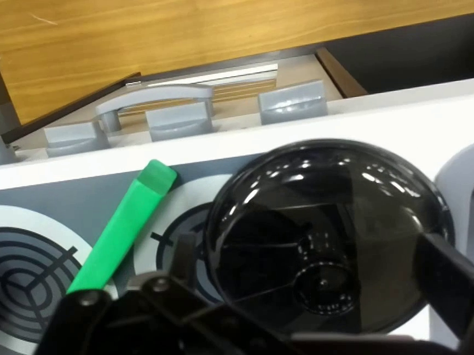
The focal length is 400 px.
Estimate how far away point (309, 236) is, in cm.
19.7
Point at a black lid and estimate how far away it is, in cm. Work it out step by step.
Location: (323, 211)
Edge pixels: (204, 235), (452, 237)
Size in pixels = √((452 − 204)² + (237 − 235)²) = 248 px
Physical size ≈ 11.7 cm
Distance = focal length × physical size / size in pixels = 400 × 11.7 / 248 = 18.9 cm
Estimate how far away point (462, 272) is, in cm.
12.8
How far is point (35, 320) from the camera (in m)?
0.26
